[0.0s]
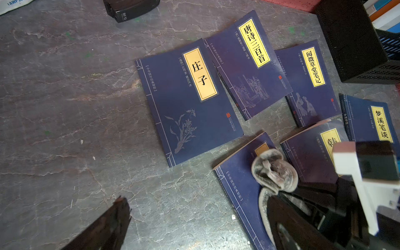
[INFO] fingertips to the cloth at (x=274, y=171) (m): 0.18
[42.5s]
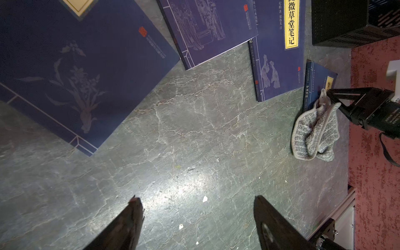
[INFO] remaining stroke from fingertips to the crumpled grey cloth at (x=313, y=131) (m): 0.22
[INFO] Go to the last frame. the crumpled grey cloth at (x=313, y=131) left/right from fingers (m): right 0.26
